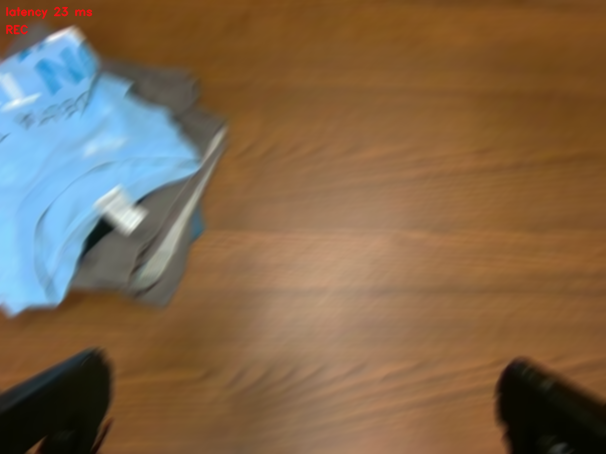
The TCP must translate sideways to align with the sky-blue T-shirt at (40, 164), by 25 centimetres to the left.
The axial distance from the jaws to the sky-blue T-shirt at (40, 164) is 30 centimetres.
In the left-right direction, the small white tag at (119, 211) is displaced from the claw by 19 centimetres to the left.
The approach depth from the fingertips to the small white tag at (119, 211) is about 31 centimetres.
